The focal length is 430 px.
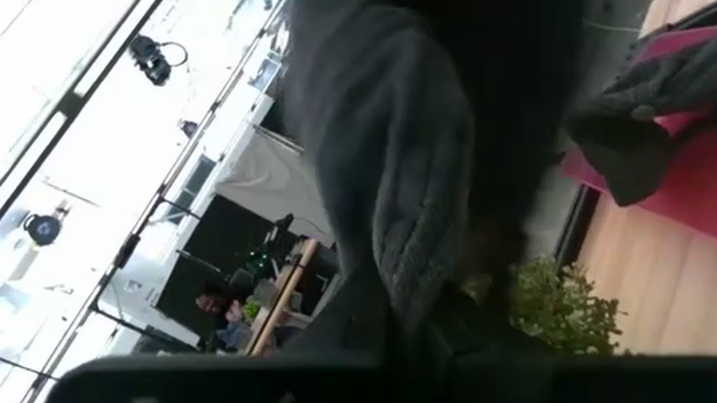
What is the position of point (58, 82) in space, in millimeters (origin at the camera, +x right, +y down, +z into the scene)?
(-2375, -944, 3328)

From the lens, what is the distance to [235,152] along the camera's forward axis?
4796mm

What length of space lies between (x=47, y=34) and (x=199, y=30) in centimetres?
172.4

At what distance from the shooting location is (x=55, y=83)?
3306 millimetres

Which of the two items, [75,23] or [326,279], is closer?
[326,279]

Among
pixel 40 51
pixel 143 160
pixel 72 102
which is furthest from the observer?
pixel 143 160

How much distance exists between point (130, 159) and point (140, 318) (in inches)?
59.37

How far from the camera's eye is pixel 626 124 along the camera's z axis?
392 millimetres

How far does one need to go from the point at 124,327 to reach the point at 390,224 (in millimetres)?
4482

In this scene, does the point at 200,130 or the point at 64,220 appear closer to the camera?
the point at 64,220

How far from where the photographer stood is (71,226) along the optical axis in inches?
151.08

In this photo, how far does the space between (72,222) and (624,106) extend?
448.0 cm

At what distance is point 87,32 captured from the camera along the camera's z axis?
3359 millimetres

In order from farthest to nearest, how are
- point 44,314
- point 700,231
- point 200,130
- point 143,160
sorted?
point 200,130, point 143,160, point 44,314, point 700,231

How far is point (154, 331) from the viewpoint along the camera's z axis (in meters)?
3.92

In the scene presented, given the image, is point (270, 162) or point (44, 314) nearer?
point (44, 314)

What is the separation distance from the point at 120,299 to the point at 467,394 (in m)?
4.53

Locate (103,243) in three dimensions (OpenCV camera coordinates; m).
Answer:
(-2.407, 0.396, 4.007)

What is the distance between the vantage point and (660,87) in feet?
1.18

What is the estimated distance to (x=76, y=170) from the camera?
12.226 feet

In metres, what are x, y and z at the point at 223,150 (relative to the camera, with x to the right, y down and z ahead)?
(-1.499, -0.571, 4.759)

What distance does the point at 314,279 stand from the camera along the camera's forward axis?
2.76 metres

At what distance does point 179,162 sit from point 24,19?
6.476ft
